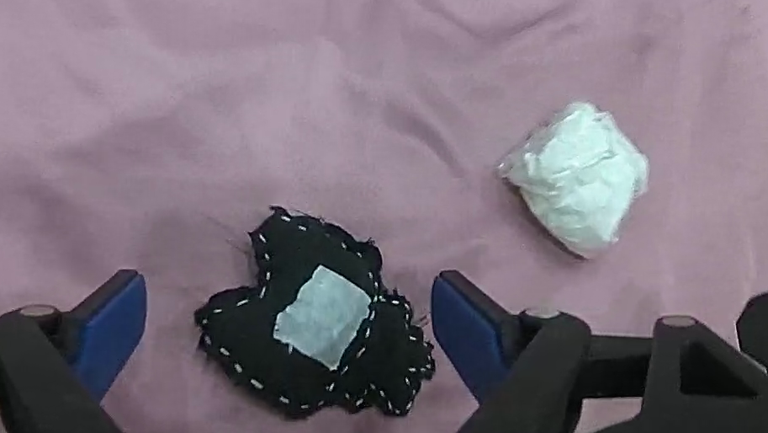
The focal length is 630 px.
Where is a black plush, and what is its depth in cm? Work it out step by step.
Position in the image: (384, 366)
Edge pixels: (272, 405), (378, 251)
Apparent size = √((378 − 272)² + (405 − 251)²) = 187 px
True size ≈ 5.5 cm
Distance from the camera = focal length × true size ÷ apparent size = 630 × 5.5 ÷ 187 = 18.5 cm
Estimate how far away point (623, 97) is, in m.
0.224
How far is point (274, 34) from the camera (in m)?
0.208
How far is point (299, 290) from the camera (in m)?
0.172
